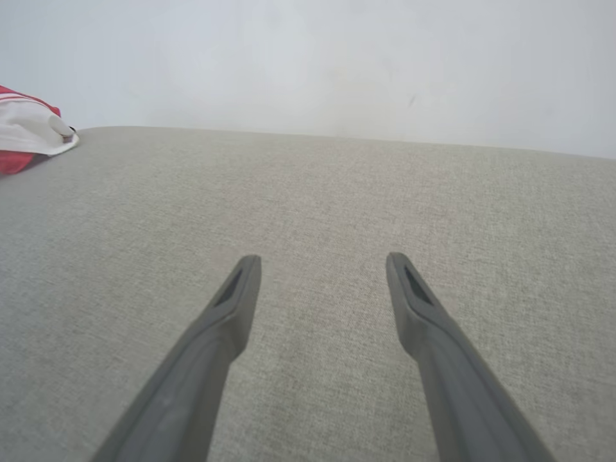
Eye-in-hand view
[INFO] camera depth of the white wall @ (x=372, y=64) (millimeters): 468
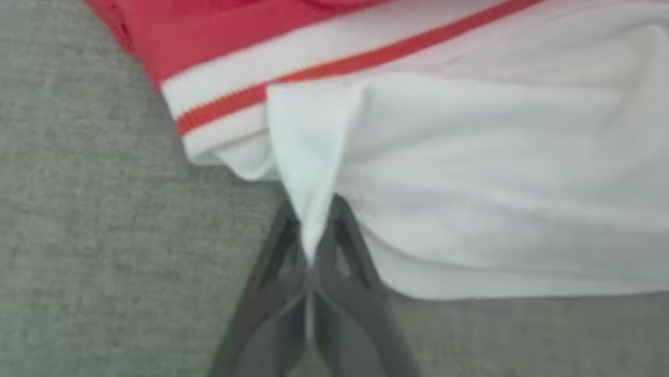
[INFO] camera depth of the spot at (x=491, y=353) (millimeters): 103
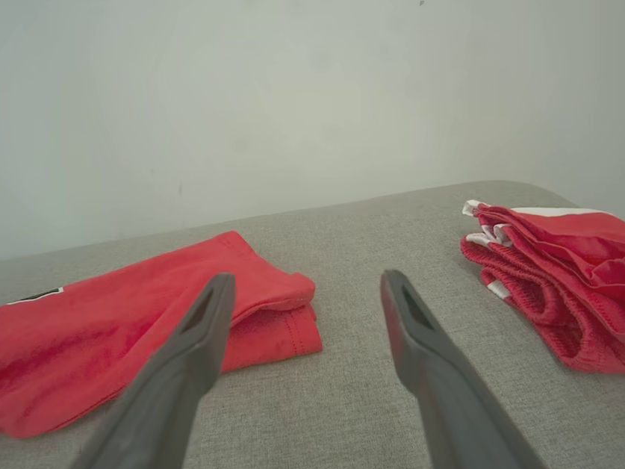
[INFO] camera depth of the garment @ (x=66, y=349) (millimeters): 216
